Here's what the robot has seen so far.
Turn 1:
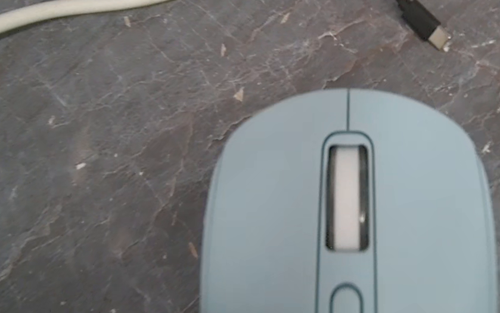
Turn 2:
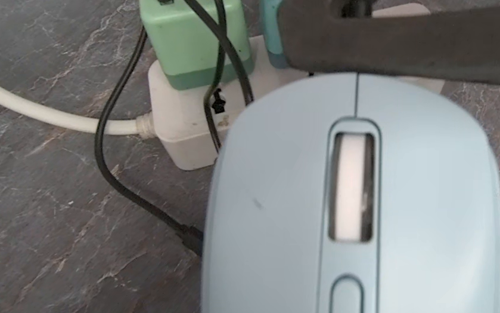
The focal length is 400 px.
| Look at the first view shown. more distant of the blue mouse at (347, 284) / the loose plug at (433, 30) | The loose plug |
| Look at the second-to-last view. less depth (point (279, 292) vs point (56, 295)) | Point (279, 292) |
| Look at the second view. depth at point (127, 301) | 20.4 cm |
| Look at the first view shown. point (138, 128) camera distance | 19.8 cm |
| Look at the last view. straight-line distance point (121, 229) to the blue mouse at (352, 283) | 17.0 cm |
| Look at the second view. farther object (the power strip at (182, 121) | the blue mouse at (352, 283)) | The power strip |
